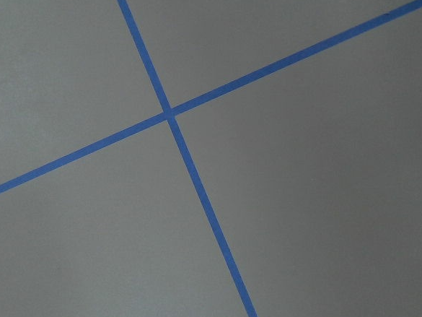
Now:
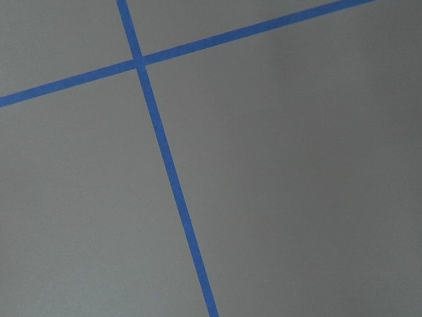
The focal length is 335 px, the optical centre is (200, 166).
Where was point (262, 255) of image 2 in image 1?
[302, 278]
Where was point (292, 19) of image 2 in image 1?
[303, 55]
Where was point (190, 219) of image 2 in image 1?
[229, 249]
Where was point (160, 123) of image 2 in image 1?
[193, 164]
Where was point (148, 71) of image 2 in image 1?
[178, 120]
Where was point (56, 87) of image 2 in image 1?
[102, 144]
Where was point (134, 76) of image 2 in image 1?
[166, 127]
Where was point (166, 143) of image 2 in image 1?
[200, 182]
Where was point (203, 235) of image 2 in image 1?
[243, 262]
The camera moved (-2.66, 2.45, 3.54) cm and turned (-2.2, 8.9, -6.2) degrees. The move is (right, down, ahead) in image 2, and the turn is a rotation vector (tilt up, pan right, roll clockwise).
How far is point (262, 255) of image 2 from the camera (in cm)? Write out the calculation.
Match in image 1: (302, 278)
Lens distortion: small
Without the rotation = (302, 278) rotated by (2.2, -8.9, 6.2) degrees = (235, 268)
Parallax in x = 235 - 262 = -27 px
Pixels from centre = 235 - 200 = 35 px
Depth = (focal length · move right - pixels from centre · move ahead) / parallax = (335 · (-2.66) - 35 · 3.54) / (-27) = (-891.1 - 123.9) / (-27) = -1015 / (-27) = 37.6 cm
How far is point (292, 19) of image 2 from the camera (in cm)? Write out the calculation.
Match in image 1: (303, 55)
Lens distortion: small
Without the rotation = (303, 55) rotated by (2.2, -8.9, 6.2) degrees = (261, 54)
Parallax in y = 54 - 19 = 35 px
Pixels from centre = 54 - 166 = -112 px
Depth = (focal length · move down - pixels from centre · move ahead) / parallax = (335 · 2.45 - (-112) · 3.54) / 35 = (820.75 - (-396.48)) / 35 = 1217.23 / 35 = 34.8 cm
